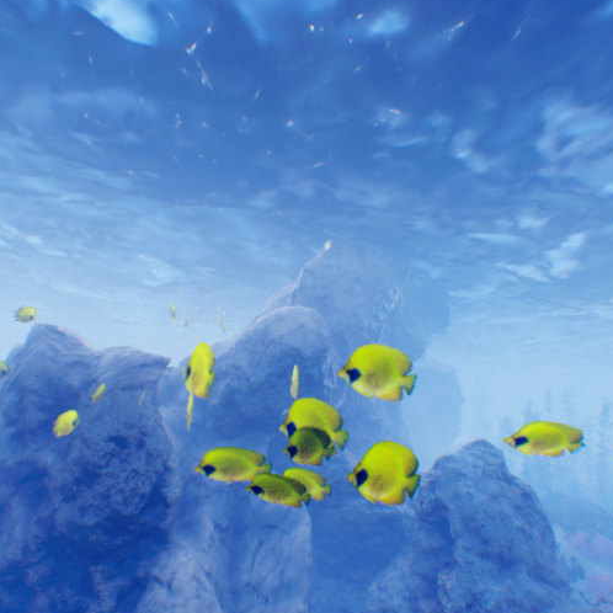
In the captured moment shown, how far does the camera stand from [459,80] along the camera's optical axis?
350 inches

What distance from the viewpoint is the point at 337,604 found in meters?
10.7

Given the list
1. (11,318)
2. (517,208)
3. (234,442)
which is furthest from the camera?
(11,318)

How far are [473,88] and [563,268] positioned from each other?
1336cm

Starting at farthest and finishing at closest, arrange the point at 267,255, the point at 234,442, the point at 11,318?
the point at 11,318
the point at 267,255
the point at 234,442

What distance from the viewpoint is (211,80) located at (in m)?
9.08

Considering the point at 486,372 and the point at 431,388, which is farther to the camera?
the point at 486,372

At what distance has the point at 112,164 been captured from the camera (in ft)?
41.3

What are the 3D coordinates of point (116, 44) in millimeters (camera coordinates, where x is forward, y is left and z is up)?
(8210, 4070, 5548)

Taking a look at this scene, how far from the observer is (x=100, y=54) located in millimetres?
8458

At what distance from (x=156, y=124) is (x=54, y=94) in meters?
2.52

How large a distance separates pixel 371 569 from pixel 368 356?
981 cm

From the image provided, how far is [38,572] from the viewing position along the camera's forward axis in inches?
254

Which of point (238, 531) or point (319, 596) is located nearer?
point (238, 531)

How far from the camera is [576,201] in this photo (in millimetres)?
13456

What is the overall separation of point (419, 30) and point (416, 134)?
3051 millimetres

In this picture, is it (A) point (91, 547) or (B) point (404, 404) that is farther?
(B) point (404, 404)

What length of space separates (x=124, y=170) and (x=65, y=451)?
9.47 metres

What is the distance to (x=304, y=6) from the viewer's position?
7.36 meters

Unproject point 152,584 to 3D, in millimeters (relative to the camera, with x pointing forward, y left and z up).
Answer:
(6522, 2702, -4839)

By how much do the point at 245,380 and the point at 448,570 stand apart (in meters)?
5.97

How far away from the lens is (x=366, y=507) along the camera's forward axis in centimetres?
1066

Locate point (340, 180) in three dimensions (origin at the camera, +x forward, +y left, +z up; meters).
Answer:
(12.90, -1.03, 4.03)
